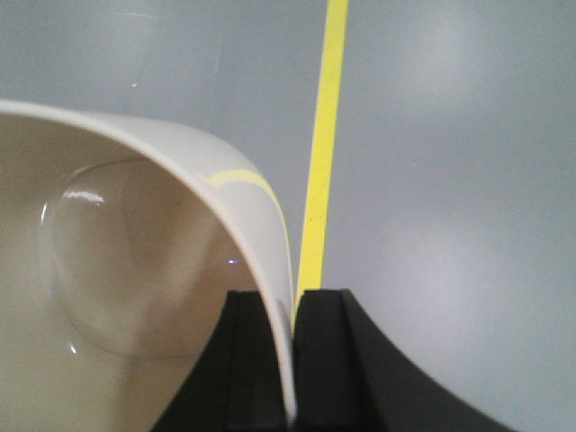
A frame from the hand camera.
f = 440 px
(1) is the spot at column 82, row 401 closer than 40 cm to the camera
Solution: Yes.
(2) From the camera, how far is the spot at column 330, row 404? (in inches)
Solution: It's about 3.1 in away.
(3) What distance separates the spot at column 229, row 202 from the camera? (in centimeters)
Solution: Its depth is about 9.7 cm.
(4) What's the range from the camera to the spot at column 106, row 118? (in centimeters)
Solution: It's roughly 9.9 cm from the lens.
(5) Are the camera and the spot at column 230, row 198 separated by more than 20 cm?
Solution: No.
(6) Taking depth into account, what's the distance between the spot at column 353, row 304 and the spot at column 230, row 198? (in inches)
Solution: The distance is about 1.5 in.
